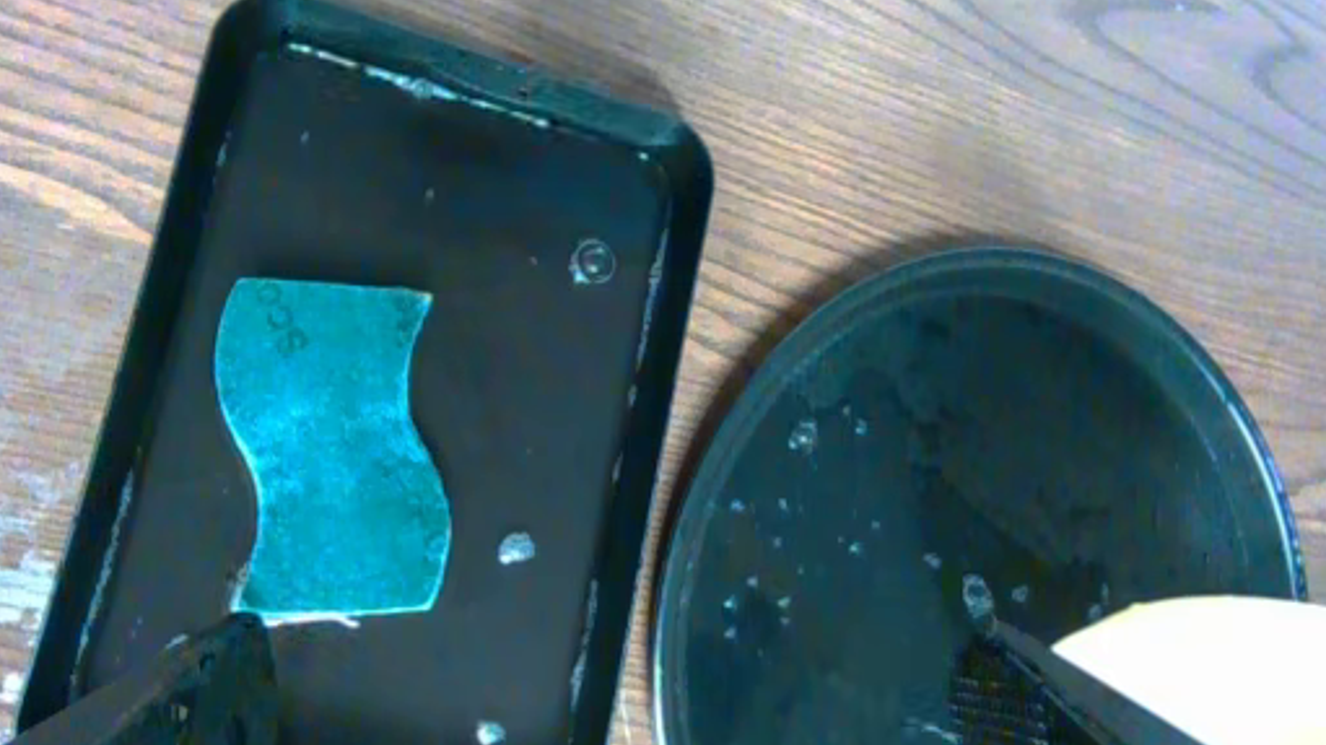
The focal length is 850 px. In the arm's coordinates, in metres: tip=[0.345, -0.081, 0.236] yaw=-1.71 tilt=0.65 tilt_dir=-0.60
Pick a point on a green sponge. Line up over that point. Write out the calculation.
Green sponge: pixel (312, 336)
Going straight down, the gripper lands at: (414, 522)
Gap right in the image ≈ -0.037 m
Gap up in the image ≈ 0.063 m
Image right, in the arm's axes = (cos(yaw), sin(yaw)) = (cos(-1.71), sin(-1.71)) = (-0.139, -0.990)
Image up, in the arm's axes = (-sin(yaw), cos(yaw)) = (0.990, -0.139)
Move = gap right × image right + gap up × image up = -0.037 × (-0.139, -0.990) + 0.063 × (0.990, -0.139) = (0.068, 0.028) m
New position = tip + move = (0.345, -0.081) + (0.068, 0.028) = (0.413, -0.053) m
Distance to move = √(0.068² + 0.028²) = 0.074 m
Lined up already (within 0.02 m)? 0.074 ≥ 0.02, so no
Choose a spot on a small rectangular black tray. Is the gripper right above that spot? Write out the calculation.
Small rectangular black tray: pixel (398, 164)
Going straight down, the gripper lands at: (414, 522)
Gap right in the image ≈ -0.010 m
Gap up in the image ≈ 0.137 m
Image right, in the arm's axes = (cos(yaw), sin(yaw)) = (cos(-1.71), sin(-1.71)) = (-0.139, -0.990)
Image up, in the arm's axes = (-sin(yaw), cos(yaw)) = (0.990, -0.139)
Move = gap right × image right + gap up × image up = -0.010 × (-0.139, -0.990) + 0.137 × (0.990, -0.139) = (0.137, -0.009) m
New position = tip + move = (0.345, -0.081) + (0.137, -0.009) = (0.482, -0.090) m
Distance to move = √(0.137² + (-0.009)²) = 0.137 m
Lined up (within 0.02 m)? 0.137 ≥ 0.02, so no
